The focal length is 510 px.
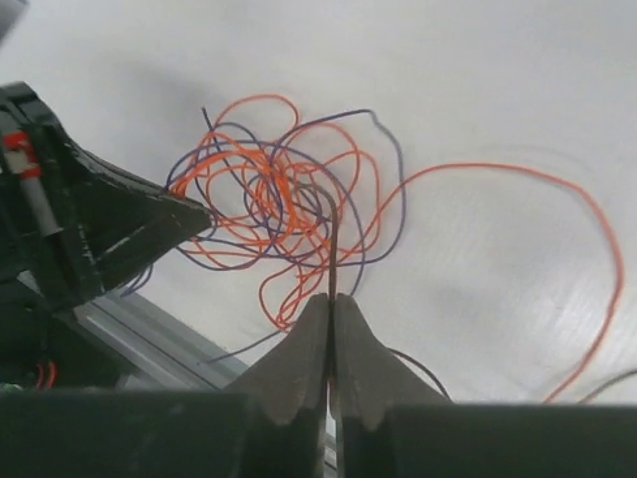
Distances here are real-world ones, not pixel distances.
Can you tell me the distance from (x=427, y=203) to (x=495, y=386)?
12.3 centimetres

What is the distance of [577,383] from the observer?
0.297 meters

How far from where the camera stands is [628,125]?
0.988 feet

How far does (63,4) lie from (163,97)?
0.147 metres

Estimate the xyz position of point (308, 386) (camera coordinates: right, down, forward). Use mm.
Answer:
(-2, 24, 85)

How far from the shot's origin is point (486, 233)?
32.2 cm

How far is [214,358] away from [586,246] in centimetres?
26.3

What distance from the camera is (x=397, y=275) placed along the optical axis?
33.8 cm

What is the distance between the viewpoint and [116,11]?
1.442ft

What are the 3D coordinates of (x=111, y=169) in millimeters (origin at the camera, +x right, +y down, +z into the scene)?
(-107, -36, 270)

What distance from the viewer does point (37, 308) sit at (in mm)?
424

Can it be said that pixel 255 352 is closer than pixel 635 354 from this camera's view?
No

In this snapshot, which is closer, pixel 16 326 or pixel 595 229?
pixel 595 229

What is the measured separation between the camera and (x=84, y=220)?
0.258m

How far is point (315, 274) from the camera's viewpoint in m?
0.356

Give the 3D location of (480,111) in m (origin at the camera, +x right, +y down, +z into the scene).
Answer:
(0.105, -0.084, 0.331)

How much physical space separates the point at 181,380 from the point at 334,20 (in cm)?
28.7

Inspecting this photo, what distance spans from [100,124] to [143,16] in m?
0.096

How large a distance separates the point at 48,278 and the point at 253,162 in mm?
175

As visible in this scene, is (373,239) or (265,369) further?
(373,239)

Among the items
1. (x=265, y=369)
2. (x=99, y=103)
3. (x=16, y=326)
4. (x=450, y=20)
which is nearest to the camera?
(x=265, y=369)

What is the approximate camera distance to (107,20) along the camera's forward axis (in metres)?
0.442

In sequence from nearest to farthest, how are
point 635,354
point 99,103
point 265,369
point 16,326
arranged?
point 265,369, point 635,354, point 16,326, point 99,103
